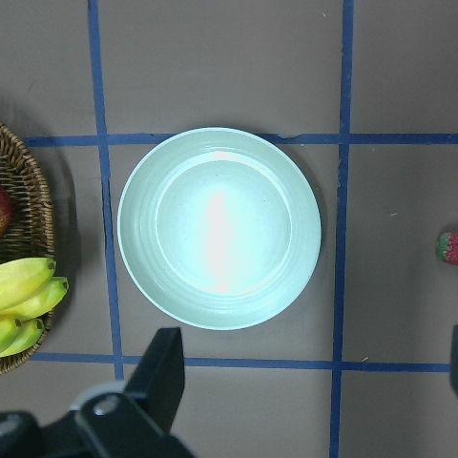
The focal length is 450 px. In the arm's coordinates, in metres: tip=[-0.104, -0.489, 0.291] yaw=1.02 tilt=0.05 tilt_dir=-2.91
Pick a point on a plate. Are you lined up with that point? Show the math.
Plate: pixel (220, 226)
Spot straight below the gripper: (313, 219)
Error right in the image: about -0.091 m
Error up in the image: about -0.007 m
Image right, in the arm's axes = (cos(yaw), sin(yaw)) = (cos(1.02), sin(1.02)) = (0.523, 0.852)
Image up, in the arm's axes = (-sin(yaw), cos(yaw)) = (-0.852, 0.523)
Move = error right * image right + error up * image up = -0.091 * (0.523, 0.852) + (-0.007) * (-0.852, 0.523) = (-0.042, -0.081) m
New position = tip + move = (-0.104, -0.489) + (-0.042, -0.081) = (-0.146, -0.570) m
Distance to move = sqrt((-0.042)^2 + (-0.081)^2) = 0.091 m
Lined up (within 0.02 m)? 0.091 >= 0.02, so no
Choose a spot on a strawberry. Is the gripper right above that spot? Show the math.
Strawberry: pixel (455, 248)
Spot straight below the gripper: (313, 219)
Error right in the image: about 0.131 m
Error up in the image: about -0.025 m
Image right, in the arm's axes = (cos(yaw), sin(yaw)) = (cos(1.02), sin(1.02)) = (0.523, 0.852)
Image up, in the arm's axes = (-sin(yaw), cos(yaw)) = (-0.852, 0.523)
Move = error right * image right + error up * image up = 0.131 * (0.523, 0.852) + (-0.025) * (-0.852, 0.523) = (0.090, 0.099) m
New position = tip + move = (-0.104, -0.489) + (0.090, 0.099) = (-0.014, -0.390) m
Distance to move = sqrt(0.090^2 + 0.099^2) = 0.134 m
Lined up (within 0.02 m)? 0.134 >= 0.02, so no
